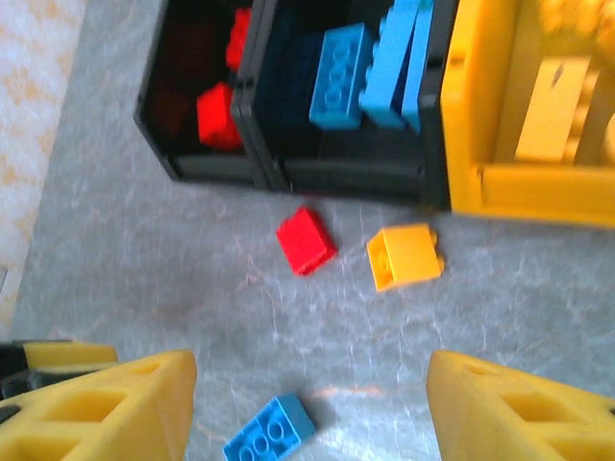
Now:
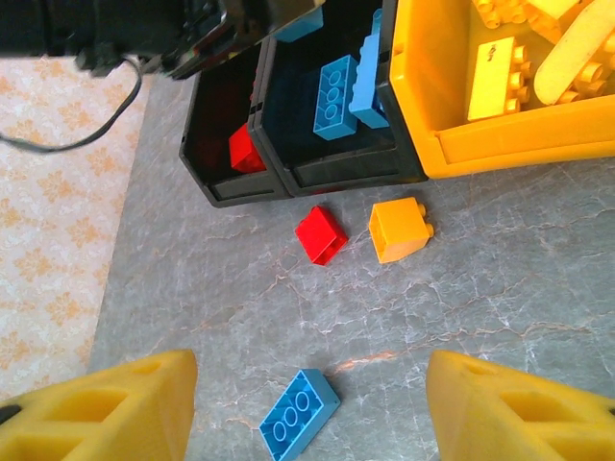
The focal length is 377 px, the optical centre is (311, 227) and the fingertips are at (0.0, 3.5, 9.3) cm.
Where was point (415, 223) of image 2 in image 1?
[427, 258]
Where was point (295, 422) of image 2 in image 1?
[266, 451]
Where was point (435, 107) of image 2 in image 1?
[479, 132]
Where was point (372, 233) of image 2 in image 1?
[370, 255]
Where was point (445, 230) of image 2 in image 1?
[456, 266]
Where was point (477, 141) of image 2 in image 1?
[527, 189]
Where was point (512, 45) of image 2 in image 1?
[585, 71]
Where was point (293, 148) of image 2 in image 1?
[280, 131]
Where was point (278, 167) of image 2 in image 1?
[264, 158]
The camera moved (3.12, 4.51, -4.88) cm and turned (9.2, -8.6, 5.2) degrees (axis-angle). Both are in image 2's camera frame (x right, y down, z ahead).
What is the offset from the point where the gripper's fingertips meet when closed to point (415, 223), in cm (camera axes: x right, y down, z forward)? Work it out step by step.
Same point in image 1: (427, 258)
Lens distortion: small
With the camera's turn undone = (427, 258) rotated by (-9.2, 8.6, -5.2) degrees = (502, 310)
Shift in x = 502 - 415 = 87 px
Pixels from centre = 502 - 311 = 191 px
Depth = (focal length * move right - pixels from centre * move ahead) / shift = (377 * 3.12 - 191 * (-4.88)) / 87 = (1176.24 - (-932.08)) / 87 = 2108.32 / 87 = 24.2 cm
Right of the camera = (x - centre x) * depth / focal length = (415 - 311) * 24.2 / 377 = 6.7 cm
Down from the camera = (y - centre y) * depth / focal length = (223 - 227) * 24.2 / 377 = -0.3 cm
From the fingertips = (right, down, depth) - fingertips = (6.7, -0.3, 24.2) - (0.0, 3.5, 9.3) = (6.7, -3.8, 14.9) cm
Would the fingertips close on that exact spot? no
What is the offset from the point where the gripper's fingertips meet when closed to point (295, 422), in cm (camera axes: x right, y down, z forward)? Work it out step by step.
Same point in image 1: (266, 451)
Lens distortion: small
With the camera's turn undone = (266, 451) rotated by (-9.2, 8.6, -5.2) degrees = (347, 543)
Shift in y = 543 - 422 = 121 px
Pixels from centre = 543 - 227 = 316 px
Depth = (focal length * move down - pixels from centre * move ahead) / shift = (377 * 4.51 - 316 * (-4.88)) / 121 = (1700.27 - (-1542.08)) / 121 = 3242.35 / 121 = 26.8 cm
Right of the camera = (x - centre x) * depth / focal length = (295 - 311) * 26.8 / 377 = -1.1 cm
Down from the camera = (y - centre y) * depth / focal length = (422 - 227) * 26.8 / 377 = 13.9 cm
From the fingertips = (right, down, depth) - fingertips = (-1.1, 13.9, 26.8) - (0.0, 3.5, 9.3) = (-1.1, 10.4, 17.5) cm
Would the fingertips close on that exact spot? no
